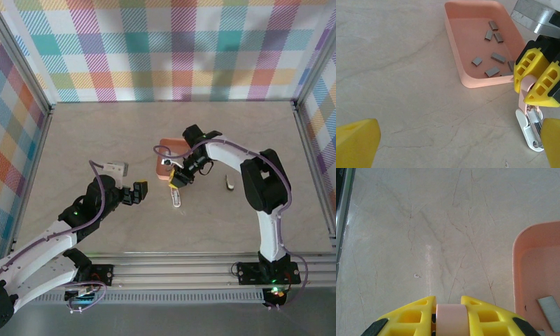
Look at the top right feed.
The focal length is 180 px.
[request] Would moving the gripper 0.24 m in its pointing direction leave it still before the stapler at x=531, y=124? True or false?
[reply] False.
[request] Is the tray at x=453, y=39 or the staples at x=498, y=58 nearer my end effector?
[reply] The tray is the nearer one.
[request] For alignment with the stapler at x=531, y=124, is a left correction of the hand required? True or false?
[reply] False.
